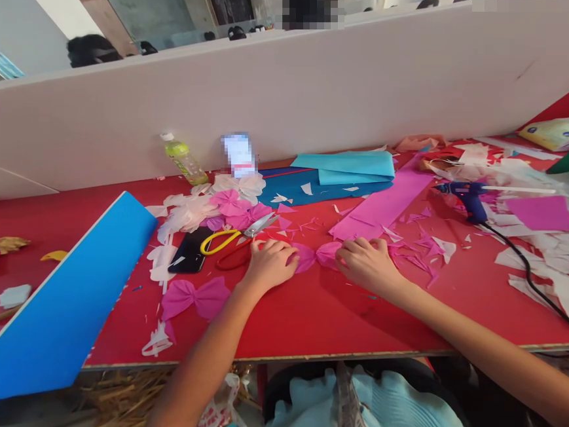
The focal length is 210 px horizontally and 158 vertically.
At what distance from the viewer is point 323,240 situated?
0.442 m

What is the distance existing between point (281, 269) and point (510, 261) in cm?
40.2

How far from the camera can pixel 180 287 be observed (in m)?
0.399

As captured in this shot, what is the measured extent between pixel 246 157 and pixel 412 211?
46.1 centimetres

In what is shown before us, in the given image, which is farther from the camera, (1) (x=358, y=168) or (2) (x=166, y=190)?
(2) (x=166, y=190)

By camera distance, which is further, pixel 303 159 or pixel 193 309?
pixel 303 159

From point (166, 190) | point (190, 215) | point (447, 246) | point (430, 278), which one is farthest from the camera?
point (166, 190)

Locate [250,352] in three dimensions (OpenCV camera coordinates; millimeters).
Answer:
(-50, 270, 306)

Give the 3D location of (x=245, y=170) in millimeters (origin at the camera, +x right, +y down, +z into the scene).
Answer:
(-114, -168, 588)

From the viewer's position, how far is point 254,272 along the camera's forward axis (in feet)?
1.132

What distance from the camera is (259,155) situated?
0.652 metres

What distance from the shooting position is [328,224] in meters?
0.475

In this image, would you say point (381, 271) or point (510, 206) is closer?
point (381, 271)

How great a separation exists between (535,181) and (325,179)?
0.432 metres

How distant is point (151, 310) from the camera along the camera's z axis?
37.8cm

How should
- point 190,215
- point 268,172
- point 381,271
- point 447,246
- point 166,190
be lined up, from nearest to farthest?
point 381,271 → point 447,246 → point 190,215 → point 268,172 → point 166,190

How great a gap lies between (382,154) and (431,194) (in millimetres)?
198

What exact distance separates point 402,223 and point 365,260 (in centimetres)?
20.5

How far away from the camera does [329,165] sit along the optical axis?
0.600 metres

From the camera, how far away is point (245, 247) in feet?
1.465

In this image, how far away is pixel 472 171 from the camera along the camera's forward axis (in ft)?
1.715

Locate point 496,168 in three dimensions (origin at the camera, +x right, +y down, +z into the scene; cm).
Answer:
(49.8, -14.2, 50.3)

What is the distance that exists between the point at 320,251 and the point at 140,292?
0.380 m
